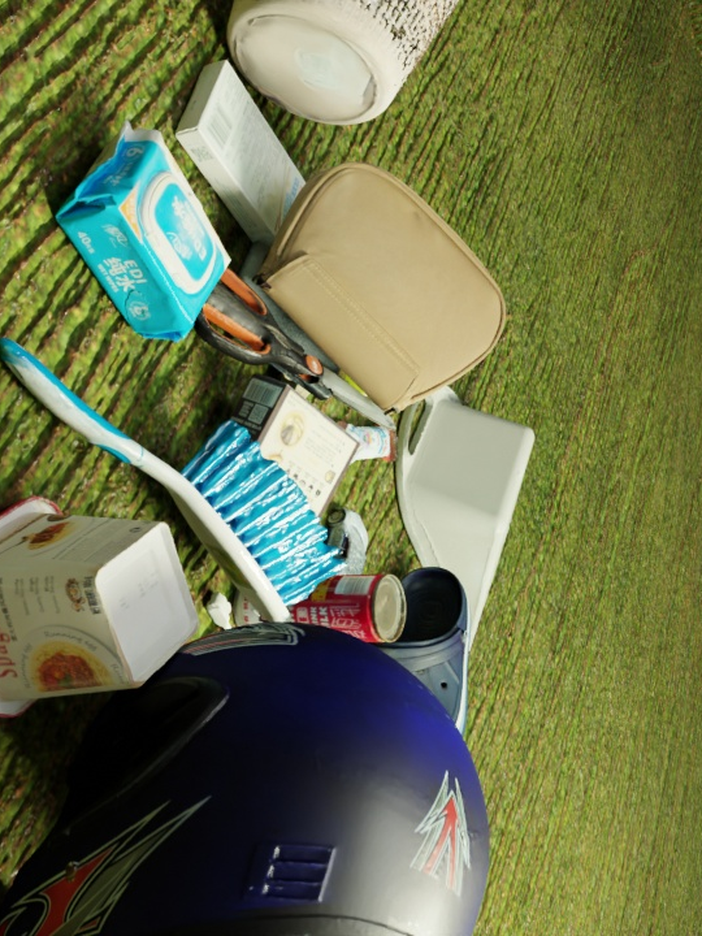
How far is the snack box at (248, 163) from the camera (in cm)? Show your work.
Edge pixels: (194, 88), (282, 222)
True span ≈ 13.5 cm
Span in pixels = sqrt((282 - 194)^2 + (222 - 88)^2) = 160 px
Focal length ≈ 1190 px
Distance from the camera = focal length * true span / span in pixels = 1190 * 13.5 / 160 = 100.4 cm
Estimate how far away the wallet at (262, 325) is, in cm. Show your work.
Edge pixels: (202, 307), (333, 394)
True span ≈ 13.4 cm
Span in pixels = sqrt((333 - 202)^2 + (394 - 307)^2) = 157 px
Distance from the camera = focal length * true span / span in pixels = 1190 * 13.4 / 157 = 101.6 cm
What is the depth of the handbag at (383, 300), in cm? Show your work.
Edge pixels: (301, 189), (478, 364)
True span ≈ 20.8 cm
Span in pixels = sqrt((478 - 301)^2 + (364 - 189)^2) = 249 px
Distance from the camera = focal length * true span / span in pixels = 1190 * 20.8 / 249 = 99.4 cm
